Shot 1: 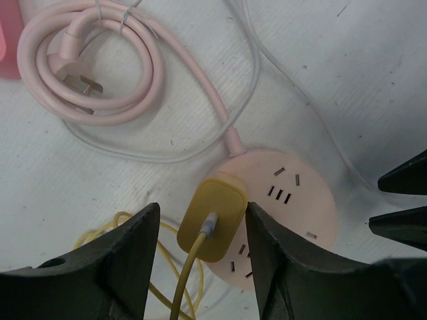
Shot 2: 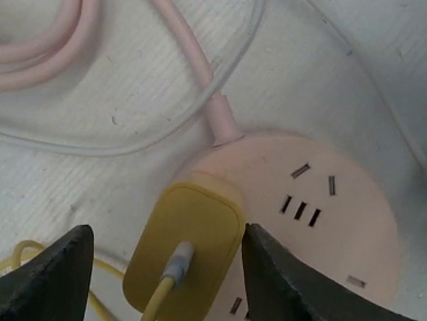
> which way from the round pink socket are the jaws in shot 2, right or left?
Left
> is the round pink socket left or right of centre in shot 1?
Right
